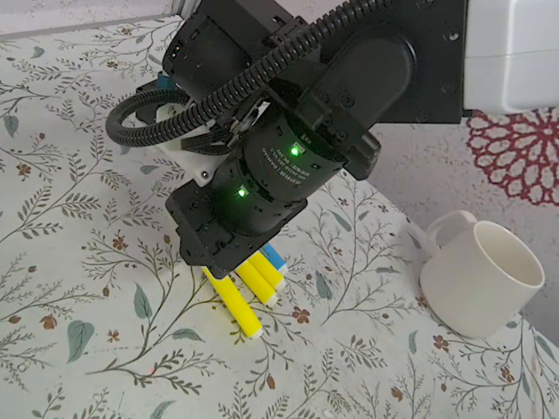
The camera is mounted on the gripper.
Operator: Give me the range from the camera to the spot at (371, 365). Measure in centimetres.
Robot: About 47.9 centimetres.
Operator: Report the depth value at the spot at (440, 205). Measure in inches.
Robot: About 29.0 inches.
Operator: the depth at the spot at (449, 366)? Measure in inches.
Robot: About 20.8 inches.
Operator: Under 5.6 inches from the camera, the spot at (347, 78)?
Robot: Nope.
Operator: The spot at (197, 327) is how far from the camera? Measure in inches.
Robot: About 16.3 inches.
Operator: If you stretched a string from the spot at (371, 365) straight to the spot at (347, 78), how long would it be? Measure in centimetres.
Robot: About 30.0 centimetres.
